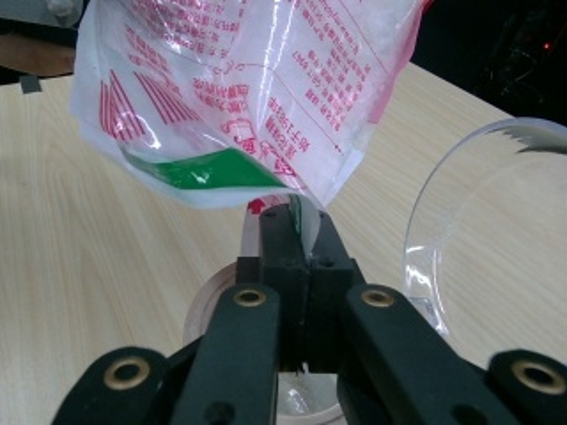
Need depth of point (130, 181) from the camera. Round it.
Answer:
Roughly 34 centimeters from the viewpoint.
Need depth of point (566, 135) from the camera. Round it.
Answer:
Roughly 10 centimeters from the viewpoint.
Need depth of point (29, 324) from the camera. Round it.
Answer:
Roughly 23 centimeters from the viewpoint.
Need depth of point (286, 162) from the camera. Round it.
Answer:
Roughly 10 centimeters from the viewpoint.
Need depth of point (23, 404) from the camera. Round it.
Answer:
Roughly 20 centimeters from the viewpoint.
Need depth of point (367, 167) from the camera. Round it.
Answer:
Roughly 40 centimeters from the viewpoint.
